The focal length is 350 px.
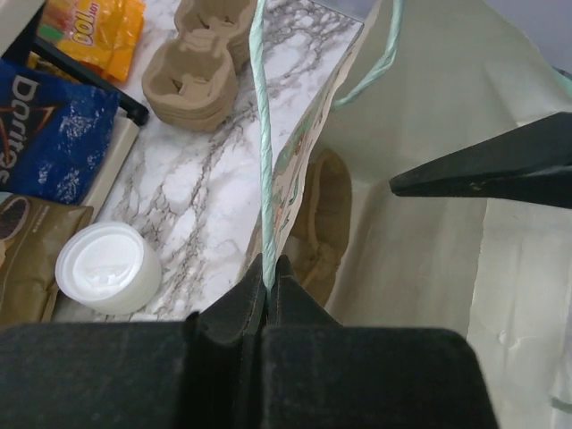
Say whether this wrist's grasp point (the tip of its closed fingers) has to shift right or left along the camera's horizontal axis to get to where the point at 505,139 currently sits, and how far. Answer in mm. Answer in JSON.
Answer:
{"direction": "right", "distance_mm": 75}

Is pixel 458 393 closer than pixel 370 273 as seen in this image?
Yes

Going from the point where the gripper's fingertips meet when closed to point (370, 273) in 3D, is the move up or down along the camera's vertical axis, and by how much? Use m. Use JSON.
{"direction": "down", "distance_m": 0.037}

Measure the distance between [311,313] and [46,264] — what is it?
40.1 centimetres

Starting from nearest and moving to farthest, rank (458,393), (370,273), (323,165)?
(458,393) → (323,165) → (370,273)

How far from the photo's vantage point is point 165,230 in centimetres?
45.2

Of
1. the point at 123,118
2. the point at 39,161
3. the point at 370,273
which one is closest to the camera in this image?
the point at 370,273

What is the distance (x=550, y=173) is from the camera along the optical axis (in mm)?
87

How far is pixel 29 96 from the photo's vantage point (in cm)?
40.9

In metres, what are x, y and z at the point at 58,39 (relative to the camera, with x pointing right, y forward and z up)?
(-0.326, 0.490, 0.254)

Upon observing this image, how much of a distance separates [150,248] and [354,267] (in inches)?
9.18

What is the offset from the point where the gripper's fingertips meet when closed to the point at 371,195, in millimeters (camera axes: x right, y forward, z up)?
(97, 233, 44)

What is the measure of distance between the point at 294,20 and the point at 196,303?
475 mm

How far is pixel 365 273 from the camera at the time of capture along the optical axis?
0.363m

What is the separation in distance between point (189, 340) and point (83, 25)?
0.612m

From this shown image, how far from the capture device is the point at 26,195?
403mm

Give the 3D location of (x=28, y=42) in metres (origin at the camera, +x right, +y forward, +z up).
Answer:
(-0.302, 0.402, 0.205)

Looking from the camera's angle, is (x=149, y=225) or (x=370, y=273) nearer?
(x=370, y=273)

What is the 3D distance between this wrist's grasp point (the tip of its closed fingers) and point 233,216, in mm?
316

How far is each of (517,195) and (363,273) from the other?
27.5 cm

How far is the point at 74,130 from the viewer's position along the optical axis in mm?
412

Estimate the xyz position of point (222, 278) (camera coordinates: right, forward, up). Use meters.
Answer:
(-0.080, 0.429, -0.073)

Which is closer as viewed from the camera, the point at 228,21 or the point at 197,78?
the point at 197,78

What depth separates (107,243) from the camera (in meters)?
0.387

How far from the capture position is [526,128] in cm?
11.0

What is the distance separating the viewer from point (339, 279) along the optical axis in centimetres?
38.0

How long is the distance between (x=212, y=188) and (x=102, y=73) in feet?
0.797
